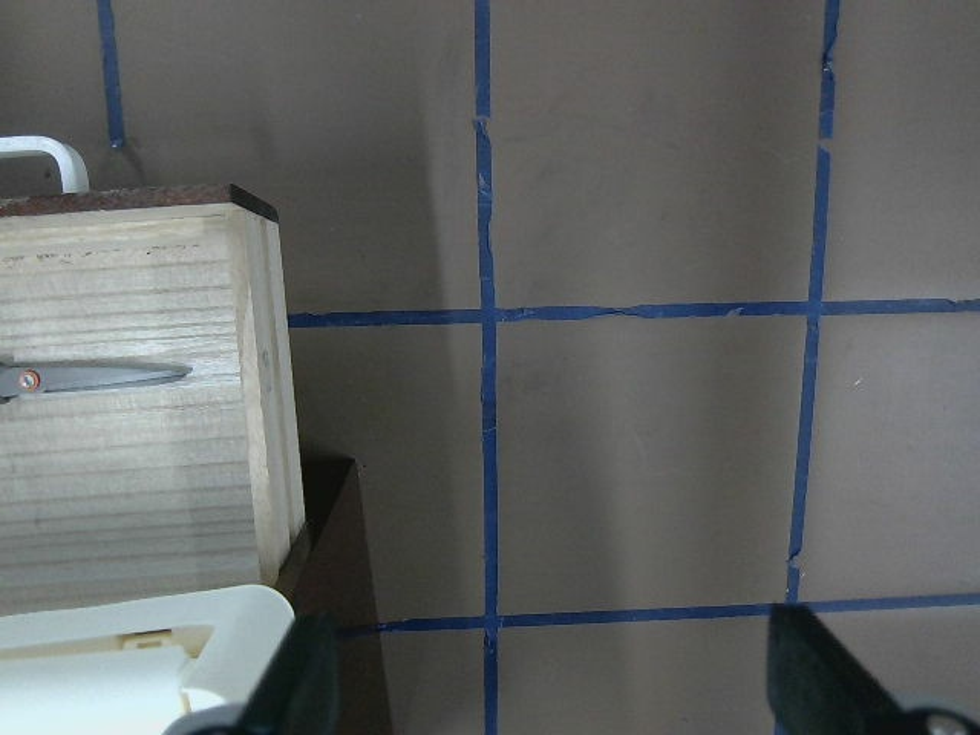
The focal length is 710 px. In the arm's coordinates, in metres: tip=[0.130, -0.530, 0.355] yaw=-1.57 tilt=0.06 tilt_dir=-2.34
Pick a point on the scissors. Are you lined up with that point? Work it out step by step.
Scissors: pixel (46, 375)
Where the gripper would land: (490, 381)
Offset right in the image ≈ -0.243 m
Offset up in the image ≈ 0.027 m
Image right, in the arm's axes = (cos(yaw), sin(yaw)) = (cos(-1.57), sin(-1.57)) = (0.001, -1.000)
Image up, in the arm's axes = (-sin(yaw), cos(yaw)) = (1.000, 0.001)
Move = offset right × image right + offset up × image up = -0.243 × (0.001, -1.000) + 0.027 × (1.000, 0.001) = (0.027, 0.243) m
Target = tip + move = (0.130, -0.530) + (0.027, 0.243) = (0.157, -0.287) m
Distance to move = √(0.027² + 0.243²) = 0.244 m
Lined up (within 0.02 m)? 0.244 ≥ 0.02, so no
